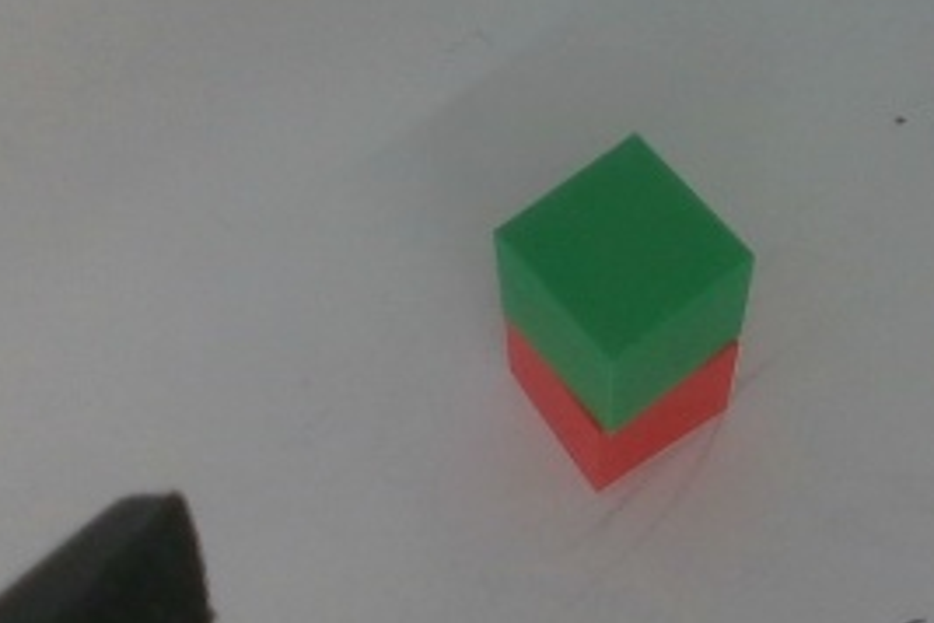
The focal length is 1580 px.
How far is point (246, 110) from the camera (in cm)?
58.2
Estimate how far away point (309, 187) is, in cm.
56.3
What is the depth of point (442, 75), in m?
0.59
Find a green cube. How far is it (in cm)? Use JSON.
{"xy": [624, 267], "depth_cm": 41.4}
